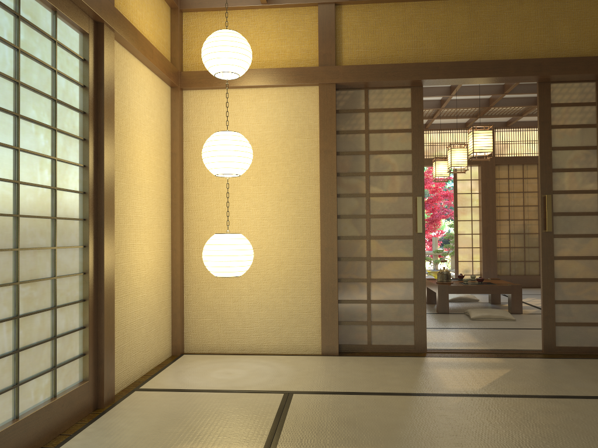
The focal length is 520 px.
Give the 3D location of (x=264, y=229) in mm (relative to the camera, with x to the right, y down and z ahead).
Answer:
(-286, 46, 4330)

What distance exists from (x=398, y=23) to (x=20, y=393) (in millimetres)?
3734

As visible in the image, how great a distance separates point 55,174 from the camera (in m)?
2.60

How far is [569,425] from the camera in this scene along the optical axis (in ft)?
8.56

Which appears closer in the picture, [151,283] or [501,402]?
[501,402]

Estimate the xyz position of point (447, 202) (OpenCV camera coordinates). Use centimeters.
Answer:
(356, -51, 1241)

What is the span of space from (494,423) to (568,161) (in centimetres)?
254

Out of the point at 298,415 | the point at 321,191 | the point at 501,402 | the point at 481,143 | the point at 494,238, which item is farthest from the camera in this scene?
the point at 494,238

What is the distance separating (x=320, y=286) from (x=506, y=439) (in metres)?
2.02

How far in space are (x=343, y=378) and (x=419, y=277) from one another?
4.05 feet

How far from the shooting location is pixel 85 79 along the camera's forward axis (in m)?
2.91

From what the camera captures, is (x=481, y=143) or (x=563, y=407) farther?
(x=481, y=143)

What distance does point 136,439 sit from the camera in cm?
248

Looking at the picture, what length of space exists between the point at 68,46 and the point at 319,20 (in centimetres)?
220

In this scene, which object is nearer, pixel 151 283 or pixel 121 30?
pixel 121 30

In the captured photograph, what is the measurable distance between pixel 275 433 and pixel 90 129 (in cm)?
193

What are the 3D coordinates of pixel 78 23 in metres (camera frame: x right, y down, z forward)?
(-1.19, -1.09, 2.80)

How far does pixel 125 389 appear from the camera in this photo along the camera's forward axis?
3.33 meters

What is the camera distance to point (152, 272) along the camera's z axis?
3875 mm

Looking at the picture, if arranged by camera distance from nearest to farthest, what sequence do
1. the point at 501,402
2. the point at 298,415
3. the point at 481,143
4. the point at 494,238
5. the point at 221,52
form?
1. the point at 298,415
2. the point at 501,402
3. the point at 221,52
4. the point at 481,143
5. the point at 494,238

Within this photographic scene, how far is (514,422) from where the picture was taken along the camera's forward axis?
266 centimetres

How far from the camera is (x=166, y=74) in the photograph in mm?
4023

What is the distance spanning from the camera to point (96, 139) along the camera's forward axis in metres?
2.99
